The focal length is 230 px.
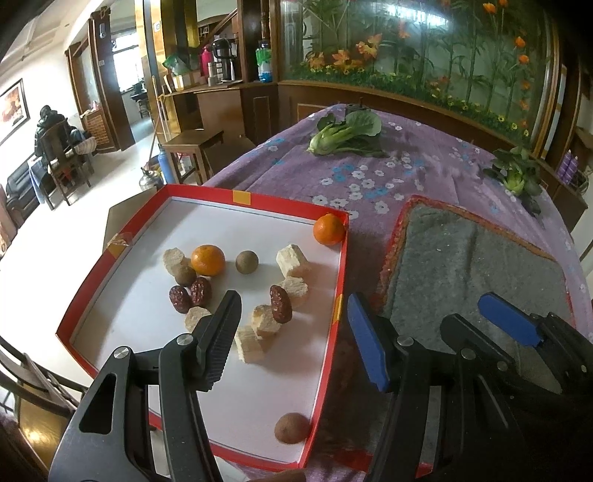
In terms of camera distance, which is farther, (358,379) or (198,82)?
(198,82)

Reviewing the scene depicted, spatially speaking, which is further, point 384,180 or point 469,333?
point 384,180

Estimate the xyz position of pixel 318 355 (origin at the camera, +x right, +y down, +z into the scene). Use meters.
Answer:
(0.020, 0.092, 0.169)

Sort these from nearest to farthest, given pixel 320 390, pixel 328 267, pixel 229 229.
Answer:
pixel 320 390
pixel 328 267
pixel 229 229

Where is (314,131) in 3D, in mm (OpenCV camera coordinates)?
(50, -259, 492)

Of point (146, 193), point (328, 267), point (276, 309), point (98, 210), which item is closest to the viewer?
point (276, 309)

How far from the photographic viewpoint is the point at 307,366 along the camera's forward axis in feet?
0.532

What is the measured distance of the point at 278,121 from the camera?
4.769 feet

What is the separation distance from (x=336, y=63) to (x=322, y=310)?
1.445 meters

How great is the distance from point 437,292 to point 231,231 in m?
0.246

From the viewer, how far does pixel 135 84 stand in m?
2.661

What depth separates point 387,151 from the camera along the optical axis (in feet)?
1.441

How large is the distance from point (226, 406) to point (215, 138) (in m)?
1.434

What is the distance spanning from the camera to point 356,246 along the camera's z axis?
26.1 cm

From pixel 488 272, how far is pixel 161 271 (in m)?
0.408

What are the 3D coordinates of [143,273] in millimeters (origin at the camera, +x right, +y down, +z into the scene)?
(-170, 36, 218)

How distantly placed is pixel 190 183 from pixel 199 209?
1.552m

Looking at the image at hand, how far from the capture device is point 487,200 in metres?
0.330

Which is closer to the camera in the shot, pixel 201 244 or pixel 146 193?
pixel 201 244

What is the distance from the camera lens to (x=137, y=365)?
0.196 ft

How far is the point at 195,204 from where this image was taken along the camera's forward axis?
0.299 meters

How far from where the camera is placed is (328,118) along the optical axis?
1.406 ft
